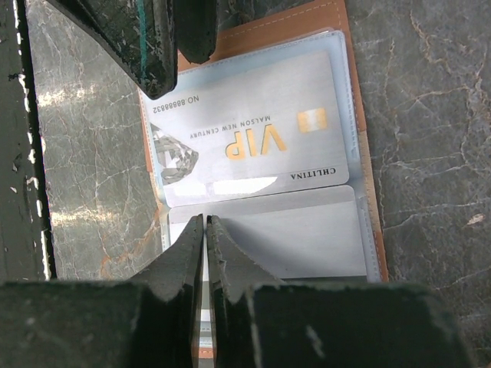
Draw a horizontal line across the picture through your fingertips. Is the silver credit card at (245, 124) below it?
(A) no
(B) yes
(A)

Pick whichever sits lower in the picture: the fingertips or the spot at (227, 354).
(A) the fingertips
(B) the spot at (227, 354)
(B)

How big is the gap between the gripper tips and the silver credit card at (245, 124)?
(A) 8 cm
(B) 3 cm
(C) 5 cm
(C)

